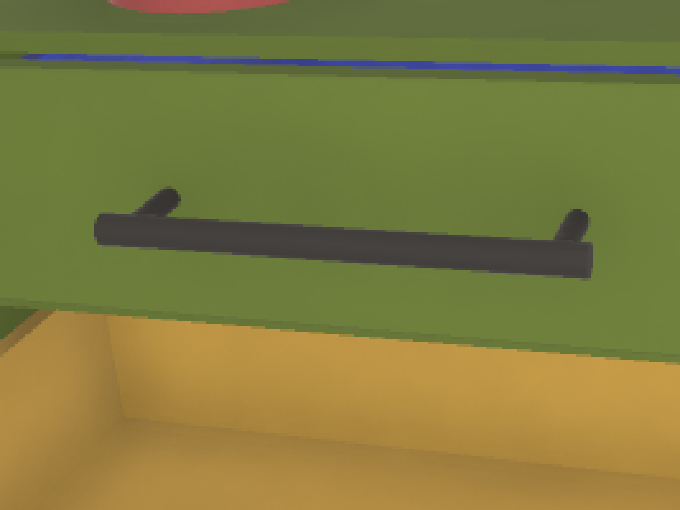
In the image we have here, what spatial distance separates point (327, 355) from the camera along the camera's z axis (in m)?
0.604

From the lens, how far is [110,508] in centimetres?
58.7

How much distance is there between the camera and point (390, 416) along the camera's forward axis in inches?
23.84

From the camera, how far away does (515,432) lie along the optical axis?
0.587 metres
